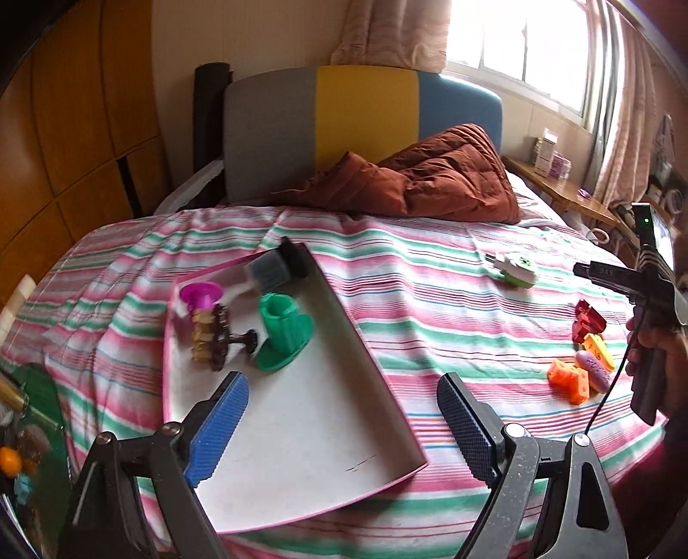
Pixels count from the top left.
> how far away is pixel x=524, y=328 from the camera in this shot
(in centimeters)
approx. 28.8 cm
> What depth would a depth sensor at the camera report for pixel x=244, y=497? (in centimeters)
approx. 15.6 cm
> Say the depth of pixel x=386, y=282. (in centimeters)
approx. 32.6 cm
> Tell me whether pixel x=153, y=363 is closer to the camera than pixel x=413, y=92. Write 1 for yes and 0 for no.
1
